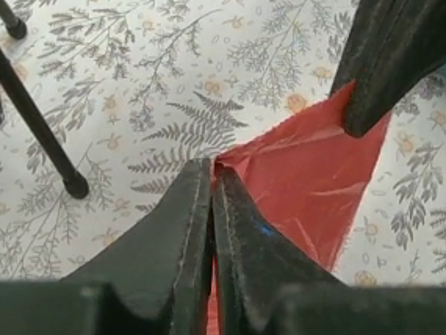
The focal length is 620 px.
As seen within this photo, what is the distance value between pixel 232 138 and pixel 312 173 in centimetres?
38.7

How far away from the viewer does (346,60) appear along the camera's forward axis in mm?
163

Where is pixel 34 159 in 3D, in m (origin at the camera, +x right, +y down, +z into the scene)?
(-0.164, -0.008, 0.538)

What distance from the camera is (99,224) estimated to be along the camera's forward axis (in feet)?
1.699

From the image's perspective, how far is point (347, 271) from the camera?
1.682 feet

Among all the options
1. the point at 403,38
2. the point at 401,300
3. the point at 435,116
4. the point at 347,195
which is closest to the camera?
the point at 401,300

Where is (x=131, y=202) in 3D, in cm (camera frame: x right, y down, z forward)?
(-7.7, 2.9, 52.7)

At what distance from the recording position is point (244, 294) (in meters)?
0.073

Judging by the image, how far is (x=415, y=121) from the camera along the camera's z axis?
0.573 metres

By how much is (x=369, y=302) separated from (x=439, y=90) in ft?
1.955

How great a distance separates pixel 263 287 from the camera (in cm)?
7.7

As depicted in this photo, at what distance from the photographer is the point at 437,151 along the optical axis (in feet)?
1.843

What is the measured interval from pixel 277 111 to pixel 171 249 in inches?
19.18

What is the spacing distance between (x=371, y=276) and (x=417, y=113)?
165 mm

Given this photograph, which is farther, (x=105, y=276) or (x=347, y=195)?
(x=347, y=195)

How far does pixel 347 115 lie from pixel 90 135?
1.358 ft

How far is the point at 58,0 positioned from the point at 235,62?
193 millimetres

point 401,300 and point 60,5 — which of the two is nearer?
point 401,300

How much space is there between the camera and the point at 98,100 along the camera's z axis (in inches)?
22.24

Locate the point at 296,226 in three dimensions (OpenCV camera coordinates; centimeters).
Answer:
(2.1, 1.7, 18.0)

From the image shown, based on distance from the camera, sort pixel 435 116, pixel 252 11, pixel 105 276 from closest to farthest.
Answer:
pixel 105 276
pixel 435 116
pixel 252 11

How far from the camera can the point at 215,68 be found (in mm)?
586
